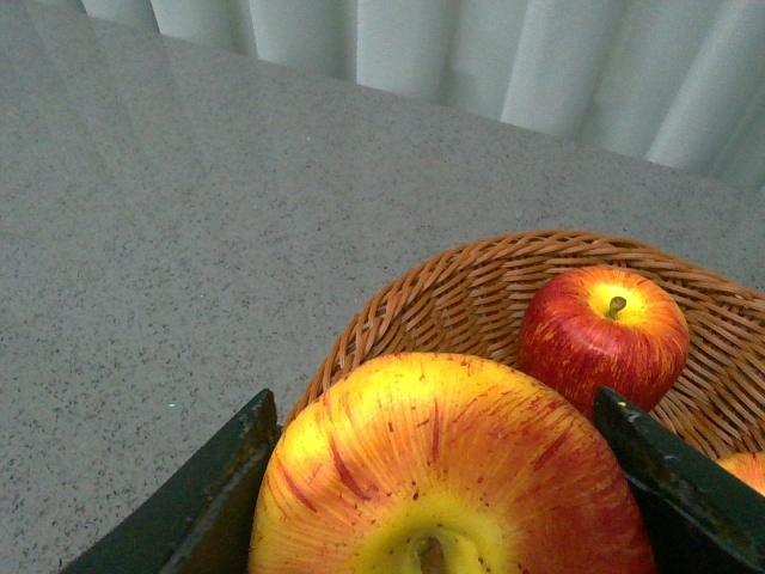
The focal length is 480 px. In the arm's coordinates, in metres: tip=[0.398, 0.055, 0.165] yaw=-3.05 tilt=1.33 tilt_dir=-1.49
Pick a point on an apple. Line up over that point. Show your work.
Apple: at (432, 463)
Going straight down, the gripper lands at: (423, 394)
Error right in the image ≈ -0.002 m
Error up in the image ≈ -0.025 m
Image right, in the arm's axes = (cos(yaw), sin(yaw)) = (cos(-3.05), sin(-3.05)) = (-0.996, -0.091)
Image up, in the arm's axes = (-sin(yaw), cos(yaw)) = (0.091, -0.996)
Move = error right × image right + error up × image up = -0.002 × (-0.996, -0.091) + (-0.025) × (0.091, -0.996) = (0.000, 0.025) m
New position = tip + move = (0.398, 0.055) + (0.000, 0.025) = (0.398, 0.080) m
Distance to move = √(0.000² + 0.025²) = 0.025 m
Lined up to begin with (within 0.02 m)? 0.025 ≥ 0.02, so no
